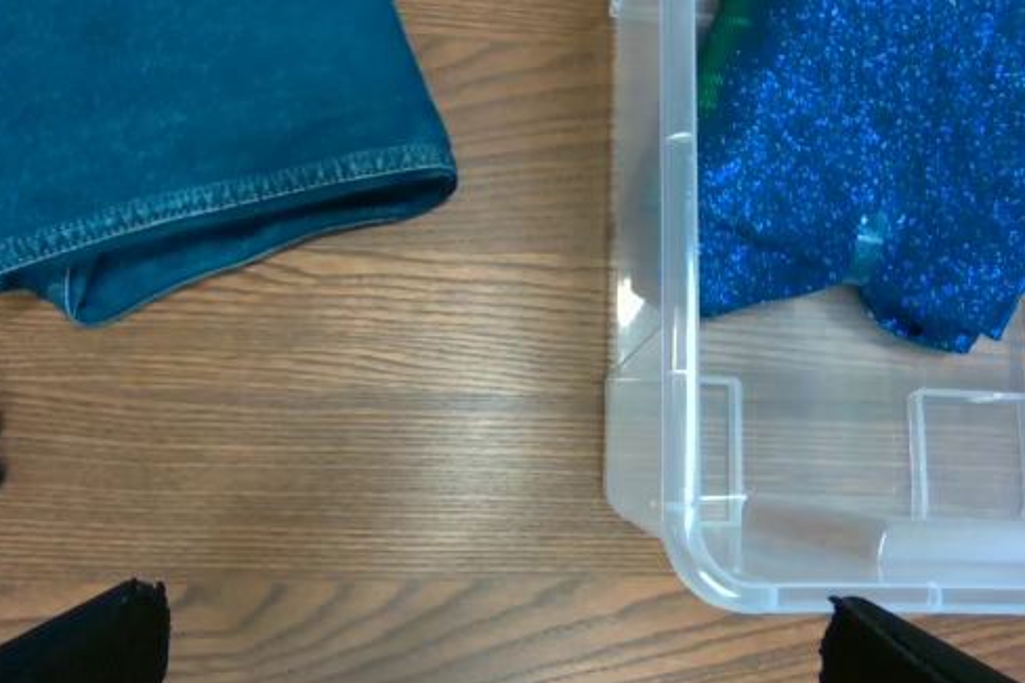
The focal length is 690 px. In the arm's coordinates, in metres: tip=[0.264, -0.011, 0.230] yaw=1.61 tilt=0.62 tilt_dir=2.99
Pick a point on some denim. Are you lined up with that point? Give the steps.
Denim: pixel (156, 137)
Where the gripper would land if lowered straight down: (425, 522)
Offset right in the image ≈ -0.118 m
Offset up in the image ≈ 0.162 m
Image right, in the arm's axes = (cos(yaw), sin(yaw)) = (cos(1.61), sin(1.61)) = (-0.039, 0.999)
Image up, in the arm's axes = (-sin(yaw), cos(yaw)) = (-0.999, -0.039)
Move = offset right × image right + offset up × image up = -0.118 × (-0.039, 0.999) + 0.162 × (-0.999, -0.039) = (-0.157, -0.124) m
Goal = tip + move = (0.264, -0.011) + (-0.157, -0.124) = (0.107, -0.135) m
Length of the move = √((-0.157)² + (-0.124)²) = 0.200 m
Lined up (within 0.02 m)? 0.200 ≥ 0.02, so no
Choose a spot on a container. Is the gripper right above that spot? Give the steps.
Container: pixel (841, 461)
Where the gripper would land if lowered straight down: (425, 522)
Offset right in the image ≈ 0.220 m
Offset up in the image ≈ 0.031 m
Image right, in the arm's axes = (cos(yaw), sin(yaw)) = (cos(1.61), sin(1.61)) = (-0.039, 0.999)
Image up, in the arm's axes = (-sin(yaw), cos(yaw)) = (-0.999, -0.039)
Move = offset right × image right + offset up × image up = 0.220 × (-0.039, 0.999) + 0.031 × (-0.999, -0.039) = (-0.040, 0.219) m
Goal = tip + move = (0.264, -0.011) + (-0.040, 0.219) = (0.224, 0.208) m
Length of the move = √((-0.040)² + 0.219²) = 0.223 m
Lined up (within 0.02 m)? 0.223 ≥ 0.02, so no
